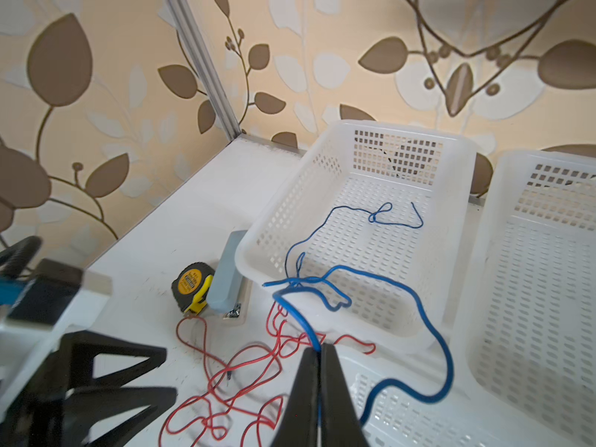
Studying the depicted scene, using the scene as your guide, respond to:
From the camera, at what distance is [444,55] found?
0.341m

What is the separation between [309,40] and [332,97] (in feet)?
0.337

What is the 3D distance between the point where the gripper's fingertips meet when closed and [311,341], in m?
0.012

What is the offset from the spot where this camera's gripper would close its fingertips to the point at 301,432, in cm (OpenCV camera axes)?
(-0.6, -0.3, -3.6)

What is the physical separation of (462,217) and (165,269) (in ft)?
1.676

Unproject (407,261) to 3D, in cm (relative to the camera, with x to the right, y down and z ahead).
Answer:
(17.8, 5.7, 39.1)

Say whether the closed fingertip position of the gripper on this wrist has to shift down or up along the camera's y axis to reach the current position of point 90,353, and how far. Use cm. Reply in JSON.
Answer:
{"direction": "down", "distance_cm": 6.2}

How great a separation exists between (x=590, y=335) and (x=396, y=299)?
0.227 meters

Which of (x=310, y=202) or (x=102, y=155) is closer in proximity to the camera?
(x=310, y=202)

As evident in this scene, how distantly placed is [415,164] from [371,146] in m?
0.090

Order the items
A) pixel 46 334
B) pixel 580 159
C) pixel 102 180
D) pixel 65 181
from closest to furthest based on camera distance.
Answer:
pixel 46 334 < pixel 580 159 < pixel 65 181 < pixel 102 180

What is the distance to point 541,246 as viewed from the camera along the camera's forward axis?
0.353m

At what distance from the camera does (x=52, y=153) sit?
51.1cm

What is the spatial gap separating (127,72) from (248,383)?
615 mm

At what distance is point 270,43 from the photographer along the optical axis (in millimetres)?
506

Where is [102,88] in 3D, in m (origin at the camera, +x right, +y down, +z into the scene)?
(-0.391, -0.255, 0.534)

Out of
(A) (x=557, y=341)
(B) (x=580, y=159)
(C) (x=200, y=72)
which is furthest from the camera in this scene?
(C) (x=200, y=72)

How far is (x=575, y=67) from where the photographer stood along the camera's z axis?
26.9 centimetres

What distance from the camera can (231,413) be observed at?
337 millimetres

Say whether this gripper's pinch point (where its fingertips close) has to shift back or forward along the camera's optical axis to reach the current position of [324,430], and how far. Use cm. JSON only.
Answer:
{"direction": "back", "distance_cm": 3.4}

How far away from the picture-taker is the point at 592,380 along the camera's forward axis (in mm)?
256

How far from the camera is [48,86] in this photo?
47.8 centimetres

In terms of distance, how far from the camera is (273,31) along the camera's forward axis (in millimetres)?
484

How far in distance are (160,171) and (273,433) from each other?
0.609 metres

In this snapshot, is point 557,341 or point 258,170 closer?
point 557,341

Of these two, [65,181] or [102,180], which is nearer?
[65,181]

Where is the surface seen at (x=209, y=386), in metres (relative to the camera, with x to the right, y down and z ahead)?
(-0.118, 0.209, 0.360)
